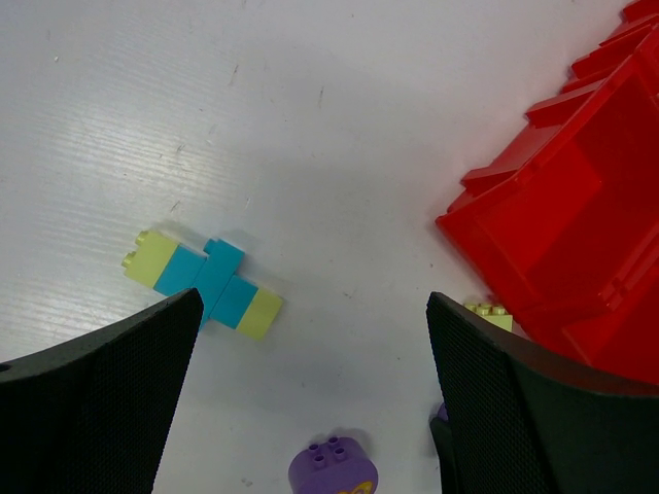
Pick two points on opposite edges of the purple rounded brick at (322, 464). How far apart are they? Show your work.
Physical size ≈ 6.3 cm
Edges: (290, 464), (374, 464)
Apparent size = 374 - 290 = 84 px
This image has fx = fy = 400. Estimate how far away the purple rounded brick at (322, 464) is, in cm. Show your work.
Distance = focal length * physical size / apparent size = 400 * 6.3 / 84 = 30.0 cm
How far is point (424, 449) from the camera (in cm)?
34.5
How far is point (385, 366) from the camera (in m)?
0.330
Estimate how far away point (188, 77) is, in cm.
27.6
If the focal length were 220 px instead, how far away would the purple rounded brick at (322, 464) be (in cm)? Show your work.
Distance = focal length * physical size / apparent size = 220 * 6.3 / 84 = 16.5 cm
